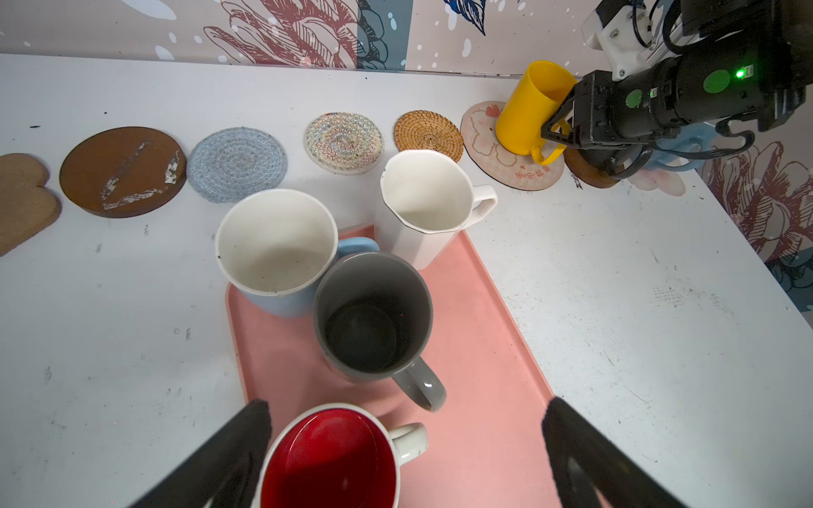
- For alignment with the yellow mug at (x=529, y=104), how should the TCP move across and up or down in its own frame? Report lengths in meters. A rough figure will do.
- 0.17 m to the right, 0.08 m up.
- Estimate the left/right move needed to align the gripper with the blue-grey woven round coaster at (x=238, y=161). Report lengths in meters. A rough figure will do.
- 0.20 m to the left.
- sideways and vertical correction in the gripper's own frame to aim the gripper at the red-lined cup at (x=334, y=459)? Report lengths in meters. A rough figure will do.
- 0.06 m to the left, 0.17 m down.
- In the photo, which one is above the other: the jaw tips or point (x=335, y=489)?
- The jaw tips.
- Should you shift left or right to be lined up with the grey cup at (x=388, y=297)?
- Left.
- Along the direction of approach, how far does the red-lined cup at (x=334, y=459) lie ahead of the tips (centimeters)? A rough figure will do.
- 8 cm.
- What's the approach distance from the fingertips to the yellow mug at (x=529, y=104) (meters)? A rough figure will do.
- 0.36 m.
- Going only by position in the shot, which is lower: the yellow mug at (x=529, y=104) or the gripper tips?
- The gripper tips.
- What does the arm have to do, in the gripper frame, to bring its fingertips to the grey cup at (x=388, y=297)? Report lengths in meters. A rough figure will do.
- 0.01 m to the left, 0.07 m down, 0.16 m forward.
